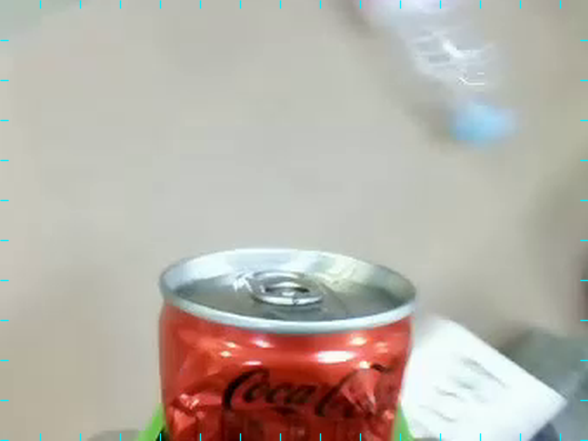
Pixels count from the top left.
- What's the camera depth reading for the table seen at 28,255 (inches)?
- About 12.7 in
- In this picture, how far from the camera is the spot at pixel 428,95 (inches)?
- About 16.7 in
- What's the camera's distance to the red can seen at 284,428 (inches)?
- About 4.2 in
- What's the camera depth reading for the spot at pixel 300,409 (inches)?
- About 4.2 in
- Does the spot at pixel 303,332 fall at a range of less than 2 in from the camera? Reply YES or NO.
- NO
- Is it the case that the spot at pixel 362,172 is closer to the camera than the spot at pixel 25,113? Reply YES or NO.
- NO
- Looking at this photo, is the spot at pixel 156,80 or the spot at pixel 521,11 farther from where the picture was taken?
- The spot at pixel 521,11
